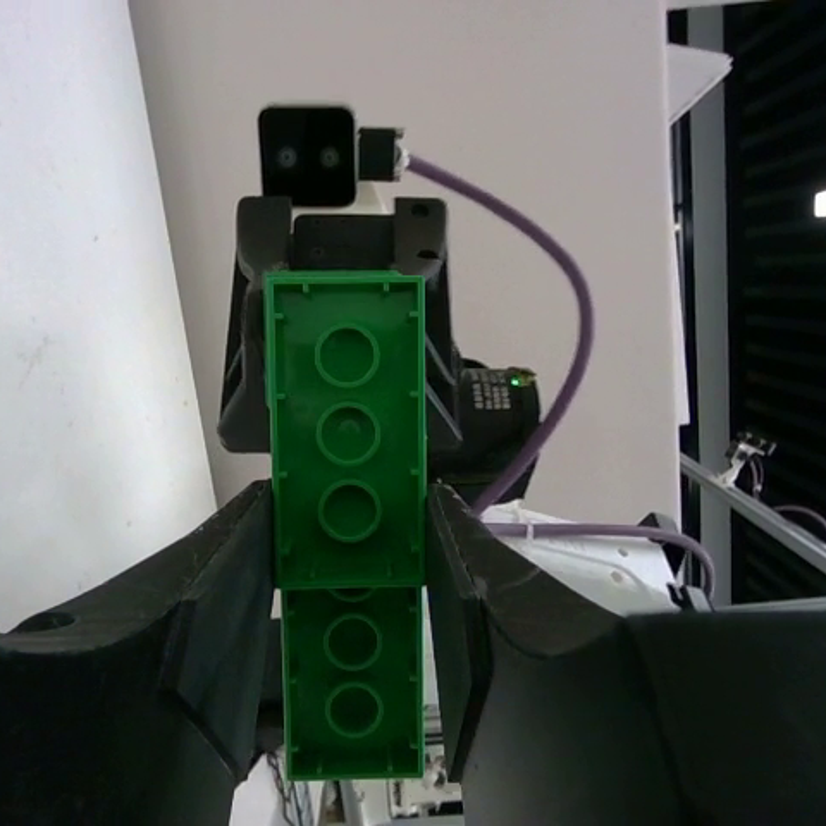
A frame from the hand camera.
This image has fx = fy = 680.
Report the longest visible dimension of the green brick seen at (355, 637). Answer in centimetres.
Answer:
4.3
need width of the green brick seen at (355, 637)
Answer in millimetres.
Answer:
30
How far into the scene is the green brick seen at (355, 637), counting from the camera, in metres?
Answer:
0.147
